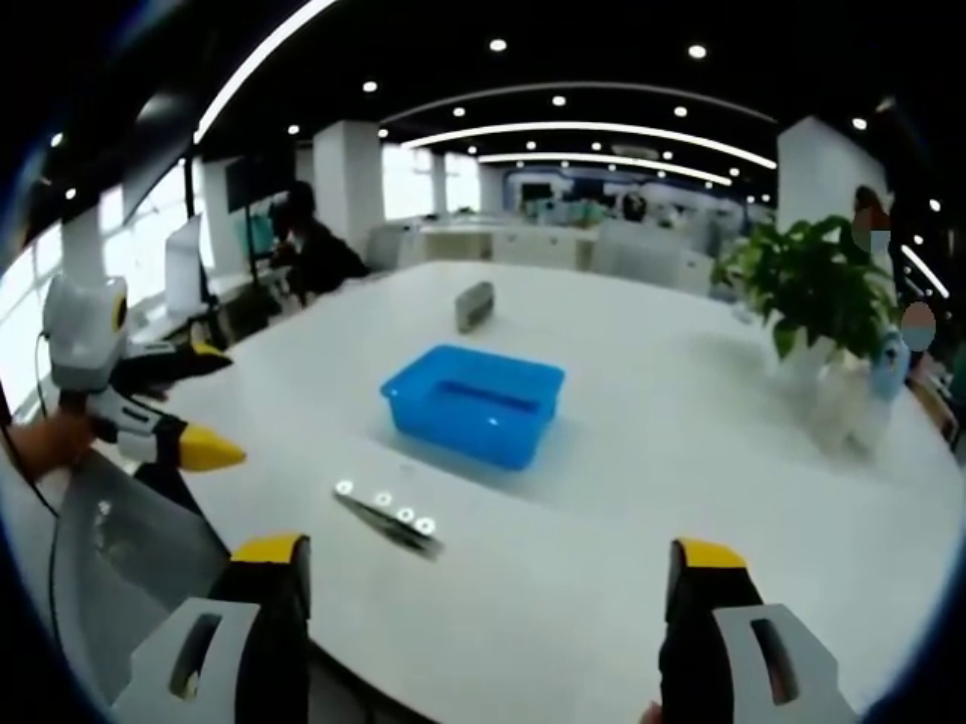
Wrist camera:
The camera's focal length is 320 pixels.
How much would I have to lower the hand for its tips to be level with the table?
Approx. 11.0 cm.
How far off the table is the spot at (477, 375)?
Approx. 2.7 cm.
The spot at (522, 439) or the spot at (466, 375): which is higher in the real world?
The spot at (522, 439).
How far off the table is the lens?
Approx. 22.9 cm.
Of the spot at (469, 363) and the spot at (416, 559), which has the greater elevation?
The spot at (469, 363).
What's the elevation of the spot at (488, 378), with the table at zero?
Approx. 2.6 cm.
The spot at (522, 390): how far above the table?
Approx. 2.2 cm.
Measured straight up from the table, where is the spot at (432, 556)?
Approx. 0.0 cm.
